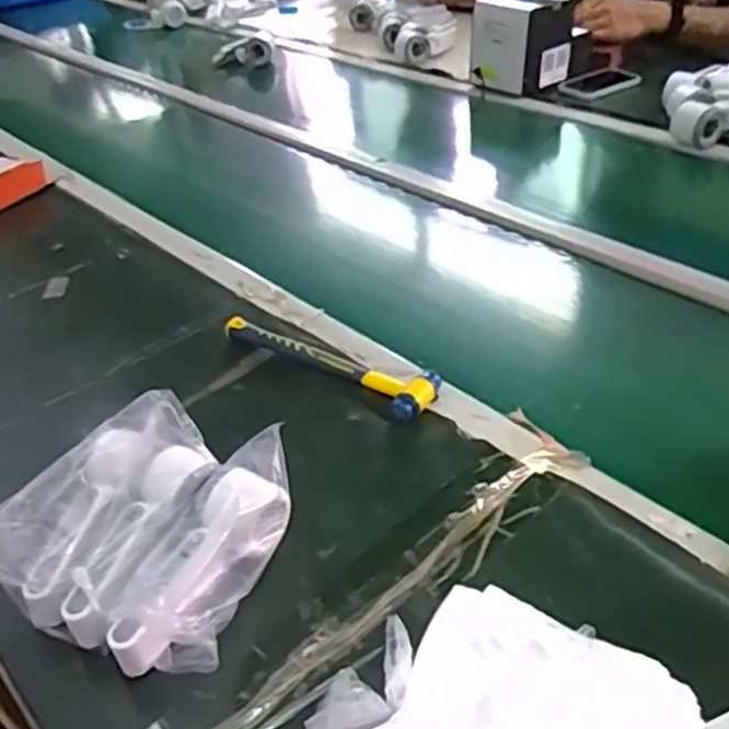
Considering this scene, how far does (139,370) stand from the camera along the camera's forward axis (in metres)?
0.800

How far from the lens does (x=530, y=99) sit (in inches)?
52.69

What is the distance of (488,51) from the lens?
4.427ft

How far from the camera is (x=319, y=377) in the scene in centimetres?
74.6

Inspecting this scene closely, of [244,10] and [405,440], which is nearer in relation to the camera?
[405,440]

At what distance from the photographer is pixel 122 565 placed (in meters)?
0.536

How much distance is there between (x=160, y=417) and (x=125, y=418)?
3.0cm

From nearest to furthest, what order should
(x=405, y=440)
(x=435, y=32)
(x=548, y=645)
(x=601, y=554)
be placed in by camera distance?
(x=548, y=645) → (x=601, y=554) → (x=405, y=440) → (x=435, y=32)

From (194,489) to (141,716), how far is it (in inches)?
6.28

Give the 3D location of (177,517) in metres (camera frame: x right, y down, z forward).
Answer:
(-0.139, 0.113, 0.562)

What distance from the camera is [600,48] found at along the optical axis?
1406 millimetres

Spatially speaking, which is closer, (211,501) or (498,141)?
(211,501)

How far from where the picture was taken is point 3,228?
3.600ft

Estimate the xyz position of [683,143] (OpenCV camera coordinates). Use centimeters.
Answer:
(47.1, -32.7, 115.4)

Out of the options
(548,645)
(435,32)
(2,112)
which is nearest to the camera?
(548,645)

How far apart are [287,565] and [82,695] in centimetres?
16.7

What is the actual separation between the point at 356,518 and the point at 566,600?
176mm

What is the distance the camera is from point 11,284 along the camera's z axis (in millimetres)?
949

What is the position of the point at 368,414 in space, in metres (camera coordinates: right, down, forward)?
(0.002, 0.046, 0.710)

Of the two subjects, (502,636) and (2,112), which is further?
(2,112)

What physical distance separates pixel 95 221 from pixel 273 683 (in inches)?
30.63

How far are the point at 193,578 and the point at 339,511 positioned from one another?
0.152m

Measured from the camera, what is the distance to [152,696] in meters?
0.510
